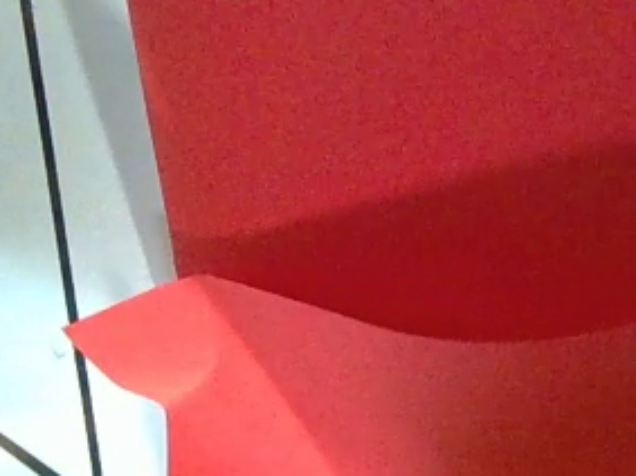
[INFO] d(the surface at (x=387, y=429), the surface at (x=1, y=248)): 10.4 cm
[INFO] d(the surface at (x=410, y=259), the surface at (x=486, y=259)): 1.0 cm
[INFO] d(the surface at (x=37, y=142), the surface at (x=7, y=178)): 1.7 cm
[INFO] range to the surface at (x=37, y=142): 14.8 cm
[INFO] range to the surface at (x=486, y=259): 7.8 cm
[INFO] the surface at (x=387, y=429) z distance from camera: 9.1 cm
